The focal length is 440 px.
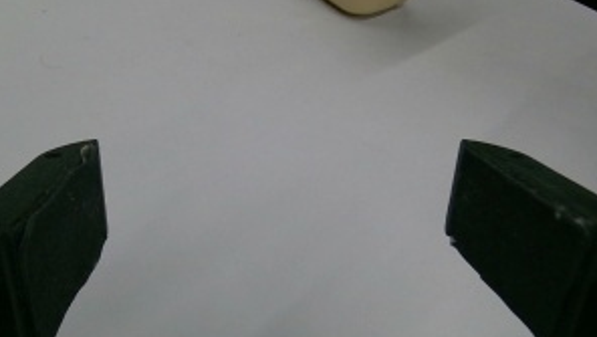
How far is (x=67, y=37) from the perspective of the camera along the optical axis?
0.852 ft

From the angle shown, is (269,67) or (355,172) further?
(269,67)

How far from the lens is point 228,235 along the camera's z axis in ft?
0.650

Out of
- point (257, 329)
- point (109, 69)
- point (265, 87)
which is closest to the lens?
point (257, 329)

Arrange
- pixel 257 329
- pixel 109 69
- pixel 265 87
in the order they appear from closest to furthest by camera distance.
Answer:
pixel 257 329 < pixel 109 69 < pixel 265 87

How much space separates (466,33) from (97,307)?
1.191 feet

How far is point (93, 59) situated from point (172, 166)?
0.096 m

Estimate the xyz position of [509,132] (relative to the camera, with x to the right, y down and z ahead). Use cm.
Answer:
(14.0, -2.4, 31.0)

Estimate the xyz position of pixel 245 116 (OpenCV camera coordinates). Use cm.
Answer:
(-3.2, -3.1, 25.3)

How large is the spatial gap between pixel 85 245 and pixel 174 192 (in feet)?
0.392

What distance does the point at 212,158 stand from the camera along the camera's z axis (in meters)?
0.225

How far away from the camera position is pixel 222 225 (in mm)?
200

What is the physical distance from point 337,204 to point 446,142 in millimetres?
99

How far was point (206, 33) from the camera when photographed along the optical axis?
0.299 m

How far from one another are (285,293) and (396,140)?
0.129m

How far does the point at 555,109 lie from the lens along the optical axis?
0.344m

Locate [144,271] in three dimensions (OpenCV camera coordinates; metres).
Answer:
(-0.064, 0.043, 0.175)

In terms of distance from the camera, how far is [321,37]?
33.1cm

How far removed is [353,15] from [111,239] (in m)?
0.273

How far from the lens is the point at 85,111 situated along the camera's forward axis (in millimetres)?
223

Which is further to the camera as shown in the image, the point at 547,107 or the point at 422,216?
the point at 547,107

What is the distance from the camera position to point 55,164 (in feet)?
0.273

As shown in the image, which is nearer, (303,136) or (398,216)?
(398,216)
